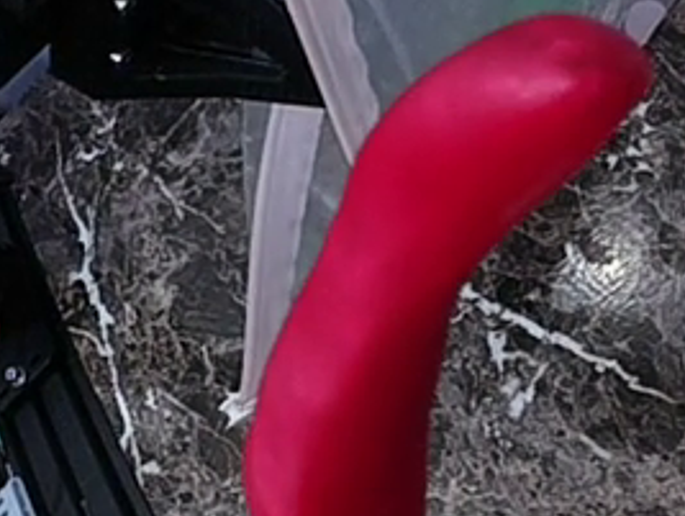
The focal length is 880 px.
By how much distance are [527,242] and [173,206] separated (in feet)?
0.778

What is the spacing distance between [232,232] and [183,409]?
0.107 metres

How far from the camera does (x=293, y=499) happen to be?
75 mm

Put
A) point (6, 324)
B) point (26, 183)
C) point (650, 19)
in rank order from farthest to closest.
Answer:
1. point (26, 183)
2. point (6, 324)
3. point (650, 19)

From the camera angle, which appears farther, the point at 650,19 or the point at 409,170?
the point at 650,19

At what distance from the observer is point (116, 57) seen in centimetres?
24.1

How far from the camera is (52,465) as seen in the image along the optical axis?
51.8 cm

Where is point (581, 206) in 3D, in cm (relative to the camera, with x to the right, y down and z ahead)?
(11.3, -2.3, 40.6)

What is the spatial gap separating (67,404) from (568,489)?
0.317 m

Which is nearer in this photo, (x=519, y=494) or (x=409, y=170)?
(x=409, y=170)

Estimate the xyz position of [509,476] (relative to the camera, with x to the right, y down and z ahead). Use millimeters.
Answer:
(73, 97, 376)

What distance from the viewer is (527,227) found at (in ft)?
1.367

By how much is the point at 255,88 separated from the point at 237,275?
0.266m

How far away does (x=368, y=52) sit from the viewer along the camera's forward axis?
19.7cm

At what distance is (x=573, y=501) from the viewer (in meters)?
0.358

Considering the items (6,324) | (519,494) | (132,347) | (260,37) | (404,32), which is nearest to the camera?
(404,32)

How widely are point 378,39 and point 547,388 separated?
0.229m

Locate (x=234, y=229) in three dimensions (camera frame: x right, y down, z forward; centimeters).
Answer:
(-6.3, -1.6, 51.3)

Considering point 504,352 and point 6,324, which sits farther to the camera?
point 6,324

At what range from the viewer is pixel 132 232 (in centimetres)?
55.9

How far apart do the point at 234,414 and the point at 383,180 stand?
1.352 feet

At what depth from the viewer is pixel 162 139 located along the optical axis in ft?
1.892

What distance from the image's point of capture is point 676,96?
0.399 metres
